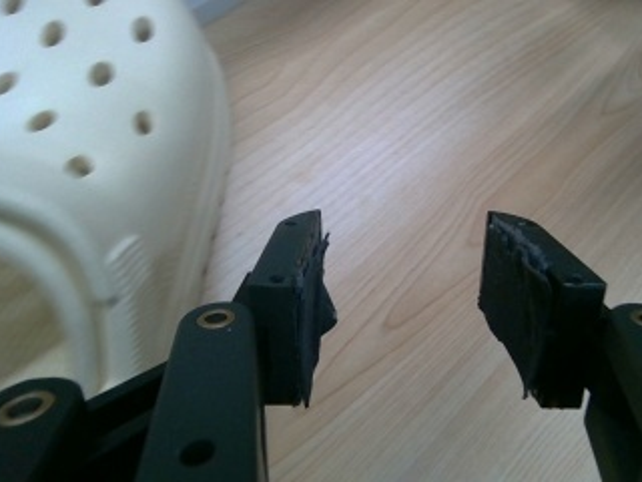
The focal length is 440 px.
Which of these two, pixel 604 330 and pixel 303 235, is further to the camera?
pixel 303 235

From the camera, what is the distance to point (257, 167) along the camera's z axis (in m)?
0.205

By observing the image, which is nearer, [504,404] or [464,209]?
[504,404]

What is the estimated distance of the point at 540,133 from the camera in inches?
9.07

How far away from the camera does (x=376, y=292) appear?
191 millimetres

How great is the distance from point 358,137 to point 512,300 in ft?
0.478

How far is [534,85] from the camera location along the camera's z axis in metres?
0.242

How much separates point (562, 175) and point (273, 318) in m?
0.207

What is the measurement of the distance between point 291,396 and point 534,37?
269 millimetres

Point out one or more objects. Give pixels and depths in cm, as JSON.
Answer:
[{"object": "smooth pale wood-grain table", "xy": [498, 121], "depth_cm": 23.0}]

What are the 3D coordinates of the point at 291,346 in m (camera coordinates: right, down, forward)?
(-0.005, 0.019, 0.078)

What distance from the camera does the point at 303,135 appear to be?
21.3 cm

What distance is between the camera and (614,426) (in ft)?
0.208

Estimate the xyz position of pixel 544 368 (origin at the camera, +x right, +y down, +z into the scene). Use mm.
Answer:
(40, 23, 74)

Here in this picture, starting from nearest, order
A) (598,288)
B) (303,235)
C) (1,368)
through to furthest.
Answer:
(598,288), (303,235), (1,368)

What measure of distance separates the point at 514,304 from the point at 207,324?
2.34 inches

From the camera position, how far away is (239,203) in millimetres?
198

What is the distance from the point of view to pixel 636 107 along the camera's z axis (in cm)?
24.6
